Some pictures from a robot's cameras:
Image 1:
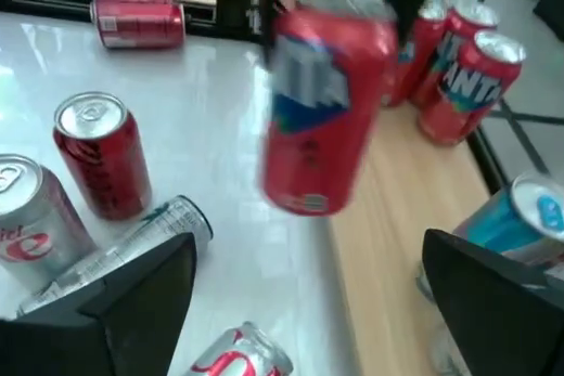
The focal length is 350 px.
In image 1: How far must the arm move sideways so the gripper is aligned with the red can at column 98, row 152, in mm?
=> Left by 149 millimeters
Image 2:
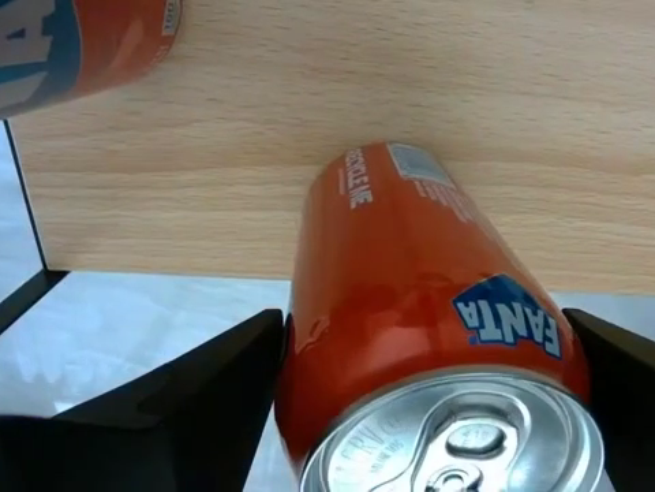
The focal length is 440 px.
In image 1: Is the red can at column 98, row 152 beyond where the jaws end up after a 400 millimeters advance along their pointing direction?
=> No
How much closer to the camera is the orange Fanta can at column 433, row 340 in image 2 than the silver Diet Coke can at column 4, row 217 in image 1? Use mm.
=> 152 millimeters
